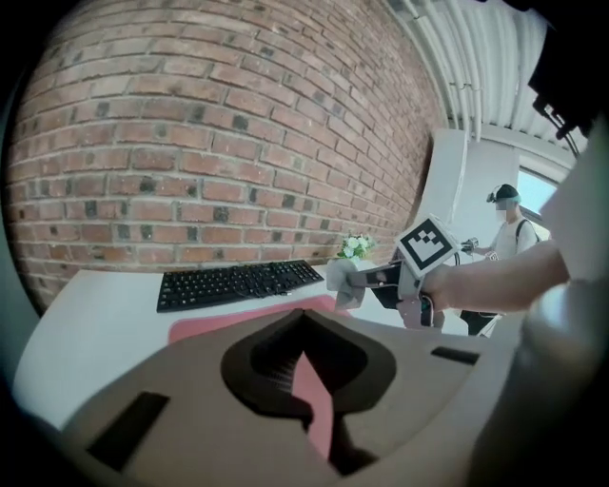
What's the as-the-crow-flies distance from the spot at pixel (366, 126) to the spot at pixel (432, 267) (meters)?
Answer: 0.618
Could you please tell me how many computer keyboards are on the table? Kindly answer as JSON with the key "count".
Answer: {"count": 1}
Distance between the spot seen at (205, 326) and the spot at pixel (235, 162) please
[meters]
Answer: 0.370
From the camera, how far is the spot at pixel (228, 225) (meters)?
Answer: 0.365
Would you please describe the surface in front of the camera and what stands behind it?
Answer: It is a white tabletop with a brick wall behind it.
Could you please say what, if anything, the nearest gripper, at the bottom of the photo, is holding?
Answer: The nearest gripper doesn't appear to be holding anything.
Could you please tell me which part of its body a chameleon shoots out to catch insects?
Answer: A chameleon shoots out its long, sticky tongue to catch insects.
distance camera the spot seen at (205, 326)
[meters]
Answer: 0.214
